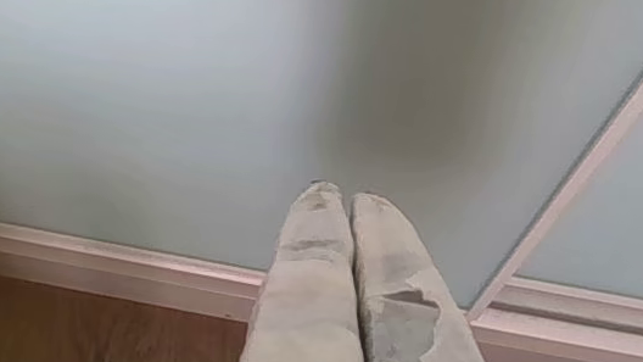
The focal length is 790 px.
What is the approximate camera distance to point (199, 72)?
1.636 feet

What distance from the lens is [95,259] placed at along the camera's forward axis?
2.472ft

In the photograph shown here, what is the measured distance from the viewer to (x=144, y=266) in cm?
75.6

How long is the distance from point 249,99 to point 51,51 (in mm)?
131

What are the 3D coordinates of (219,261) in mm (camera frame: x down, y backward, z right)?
(77, -732, -98)

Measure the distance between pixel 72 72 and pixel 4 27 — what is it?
0.05 metres

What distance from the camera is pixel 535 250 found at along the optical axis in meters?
0.63

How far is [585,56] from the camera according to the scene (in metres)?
0.44

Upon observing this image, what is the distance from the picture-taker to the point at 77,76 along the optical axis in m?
0.52

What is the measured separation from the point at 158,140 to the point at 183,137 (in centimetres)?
2.1

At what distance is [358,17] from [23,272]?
52.5 centimetres

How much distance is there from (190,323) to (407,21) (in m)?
0.49

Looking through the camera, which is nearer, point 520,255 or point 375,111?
point 375,111

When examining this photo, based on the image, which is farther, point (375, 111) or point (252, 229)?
point (252, 229)

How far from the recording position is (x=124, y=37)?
47.8 cm

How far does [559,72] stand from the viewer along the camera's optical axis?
18.02 inches

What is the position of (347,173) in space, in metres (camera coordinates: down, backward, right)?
(-0.004, -0.571, 0.017)

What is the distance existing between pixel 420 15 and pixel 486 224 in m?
0.23

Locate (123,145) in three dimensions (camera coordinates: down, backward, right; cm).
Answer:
(-2.6, -58.4, -15.1)

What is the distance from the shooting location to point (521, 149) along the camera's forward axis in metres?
0.52
